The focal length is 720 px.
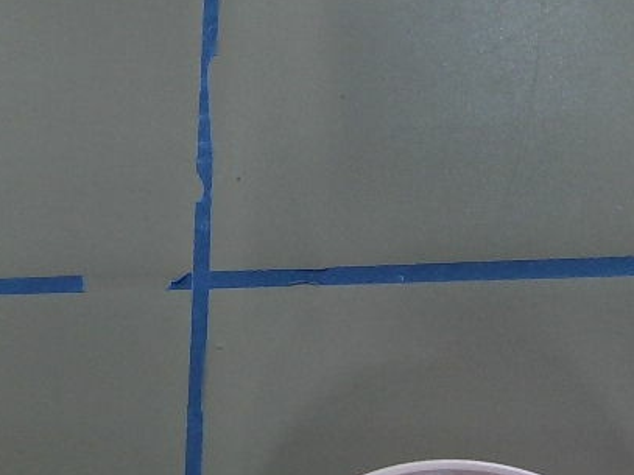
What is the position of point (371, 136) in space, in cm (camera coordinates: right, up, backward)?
(3.1, 5.6, -40.6)

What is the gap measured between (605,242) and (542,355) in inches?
2.64

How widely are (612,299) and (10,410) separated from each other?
344mm

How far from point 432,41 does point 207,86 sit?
0.133 meters

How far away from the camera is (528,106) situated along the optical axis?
38.7 cm

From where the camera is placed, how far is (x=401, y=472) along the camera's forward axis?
270 millimetres

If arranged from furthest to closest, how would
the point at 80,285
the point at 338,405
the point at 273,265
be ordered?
the point at 80,285, the point at 273,265, the point at 338,405

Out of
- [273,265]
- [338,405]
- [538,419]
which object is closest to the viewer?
[538,419]

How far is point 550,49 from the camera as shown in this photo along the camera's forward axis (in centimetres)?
39.1

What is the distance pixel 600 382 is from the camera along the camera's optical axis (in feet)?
1.148

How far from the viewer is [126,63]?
0.454 m

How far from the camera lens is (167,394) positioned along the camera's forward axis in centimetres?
40.5

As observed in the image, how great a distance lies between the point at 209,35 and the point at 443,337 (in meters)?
0.227

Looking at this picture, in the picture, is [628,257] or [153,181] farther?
[153,181]

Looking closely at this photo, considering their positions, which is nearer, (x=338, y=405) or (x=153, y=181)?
(x=338, y=405)

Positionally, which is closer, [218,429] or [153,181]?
[218,429]

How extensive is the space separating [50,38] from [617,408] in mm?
399

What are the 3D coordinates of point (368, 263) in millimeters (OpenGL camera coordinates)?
(28, -14, -391)

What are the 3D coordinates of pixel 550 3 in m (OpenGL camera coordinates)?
(0.128, 0.128, -0.396)

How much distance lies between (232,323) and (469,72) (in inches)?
7.52

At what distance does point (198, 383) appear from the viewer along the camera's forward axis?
1.317ft

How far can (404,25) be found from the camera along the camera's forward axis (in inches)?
16.32

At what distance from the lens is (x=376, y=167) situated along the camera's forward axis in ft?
1.318
